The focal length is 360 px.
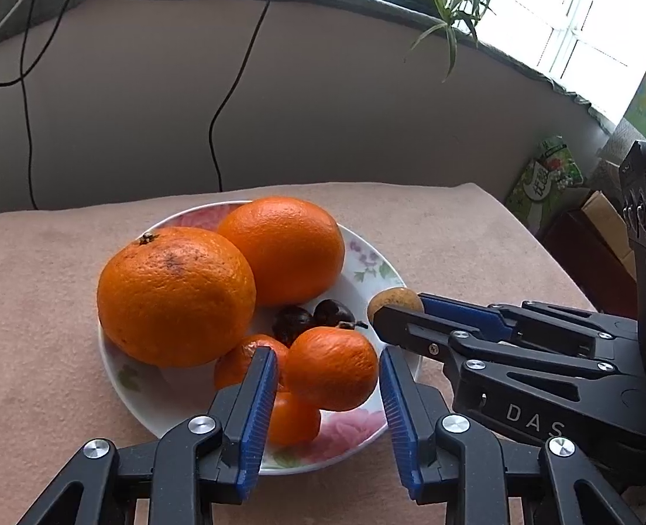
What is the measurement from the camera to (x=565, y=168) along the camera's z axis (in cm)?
63.6

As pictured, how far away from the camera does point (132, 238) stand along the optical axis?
235mm

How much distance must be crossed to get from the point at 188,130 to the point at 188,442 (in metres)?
0.376

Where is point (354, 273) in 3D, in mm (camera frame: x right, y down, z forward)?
(21, 7, 234)

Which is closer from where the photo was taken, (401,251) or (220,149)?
(401,251)

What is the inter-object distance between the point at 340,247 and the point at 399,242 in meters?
0.120

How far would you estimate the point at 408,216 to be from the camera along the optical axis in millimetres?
342

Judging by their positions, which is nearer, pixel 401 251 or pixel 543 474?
pixel 543 474

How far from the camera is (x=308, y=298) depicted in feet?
0.662

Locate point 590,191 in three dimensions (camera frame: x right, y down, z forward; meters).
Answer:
(0.608, -0.164, 0.643)

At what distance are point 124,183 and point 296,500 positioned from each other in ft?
1.252

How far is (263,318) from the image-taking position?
20.6 cm

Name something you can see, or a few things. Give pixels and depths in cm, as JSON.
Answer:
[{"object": "small mandarin", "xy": [332, 368], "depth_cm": 11.0}, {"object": "flowered white plate", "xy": [382, 278], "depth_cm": 22.7}]

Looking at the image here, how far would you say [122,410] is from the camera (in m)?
0.151

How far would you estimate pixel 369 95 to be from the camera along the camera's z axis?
0.441 m

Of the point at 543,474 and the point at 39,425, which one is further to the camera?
the point at 39,425

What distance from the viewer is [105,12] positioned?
239mm

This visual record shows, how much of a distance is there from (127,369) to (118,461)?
0.091 m
